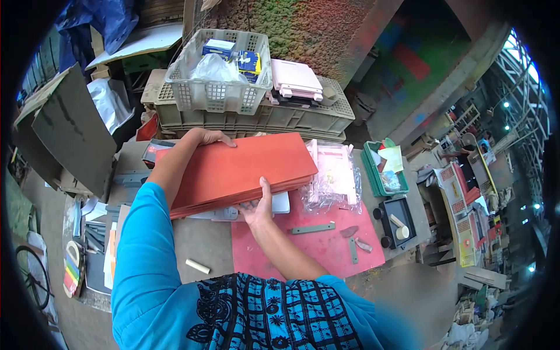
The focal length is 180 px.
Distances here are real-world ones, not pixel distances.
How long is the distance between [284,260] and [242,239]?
251 millimetres

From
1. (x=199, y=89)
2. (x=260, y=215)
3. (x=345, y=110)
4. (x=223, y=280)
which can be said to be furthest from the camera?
(x=345, y=110)

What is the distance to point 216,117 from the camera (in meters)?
0.73

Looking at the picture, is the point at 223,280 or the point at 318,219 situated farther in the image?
the point at 318,219

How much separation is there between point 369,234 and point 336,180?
293mm

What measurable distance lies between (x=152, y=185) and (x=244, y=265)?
15.30 inches

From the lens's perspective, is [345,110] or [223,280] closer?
[223,280]

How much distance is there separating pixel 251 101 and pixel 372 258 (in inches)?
30.91

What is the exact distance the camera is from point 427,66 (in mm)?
1144

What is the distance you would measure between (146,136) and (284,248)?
3.405 ft

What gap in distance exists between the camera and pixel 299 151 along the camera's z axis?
0.55 meters

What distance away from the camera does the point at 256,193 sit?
1.430ft

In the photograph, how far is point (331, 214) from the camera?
2.233 feet

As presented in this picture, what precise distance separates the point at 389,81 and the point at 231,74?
191.9cm

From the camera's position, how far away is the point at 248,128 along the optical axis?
2.784ft

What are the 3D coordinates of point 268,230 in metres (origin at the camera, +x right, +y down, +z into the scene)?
(-0.031, 0.110, 0.375)

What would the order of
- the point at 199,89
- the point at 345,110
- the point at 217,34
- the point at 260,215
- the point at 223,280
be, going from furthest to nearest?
the point at 345,110
the point at 217,34
the point at 199,89
the point at 260,215
the point at 223,280

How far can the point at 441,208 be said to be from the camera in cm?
149.2

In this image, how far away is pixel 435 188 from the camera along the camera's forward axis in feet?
4.93

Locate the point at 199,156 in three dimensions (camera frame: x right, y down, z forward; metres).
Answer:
(-0.199, -0.054, 0.396)

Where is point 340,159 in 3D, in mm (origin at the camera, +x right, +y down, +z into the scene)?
(243, -83, 723)

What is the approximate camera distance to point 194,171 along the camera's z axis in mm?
376

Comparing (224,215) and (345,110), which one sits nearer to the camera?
(224,215)
